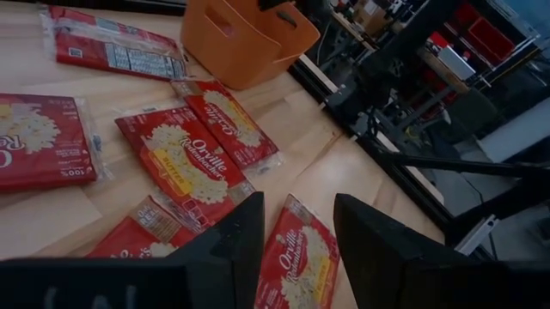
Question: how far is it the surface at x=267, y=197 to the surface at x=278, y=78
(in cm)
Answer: 34.5

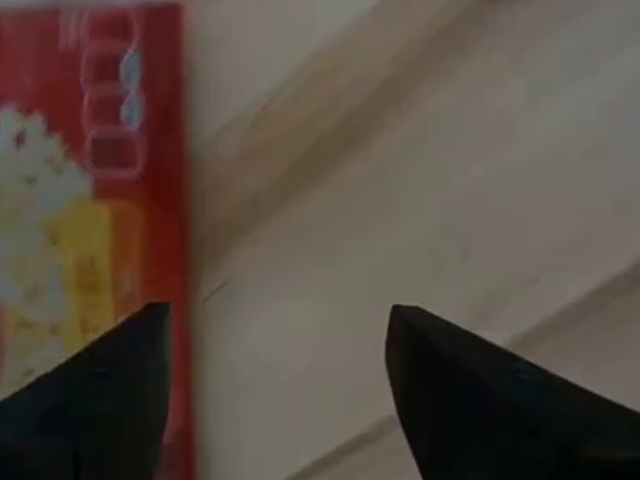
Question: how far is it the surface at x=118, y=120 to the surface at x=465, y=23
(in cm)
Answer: 8.9

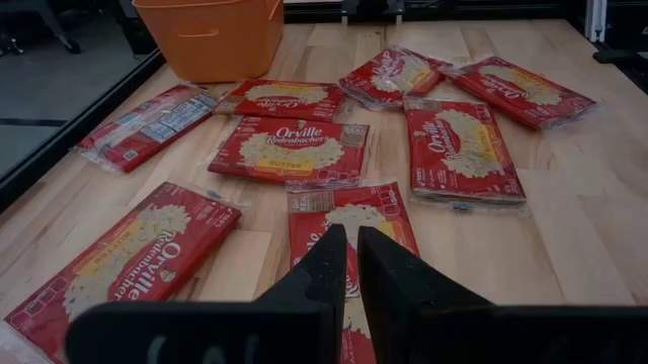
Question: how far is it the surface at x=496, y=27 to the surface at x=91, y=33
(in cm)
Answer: 388.5

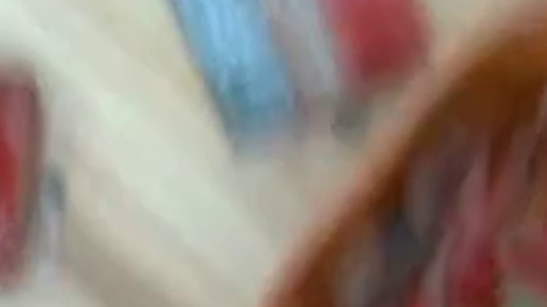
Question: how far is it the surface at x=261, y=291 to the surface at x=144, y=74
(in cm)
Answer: 11.9

